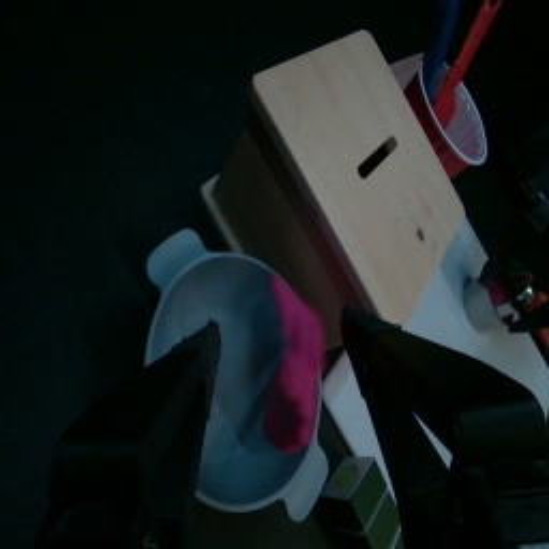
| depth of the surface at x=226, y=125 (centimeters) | 32 |
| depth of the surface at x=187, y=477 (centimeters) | 10 |
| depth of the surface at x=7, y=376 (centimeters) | 19 |
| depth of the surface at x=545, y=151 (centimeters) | 55 |
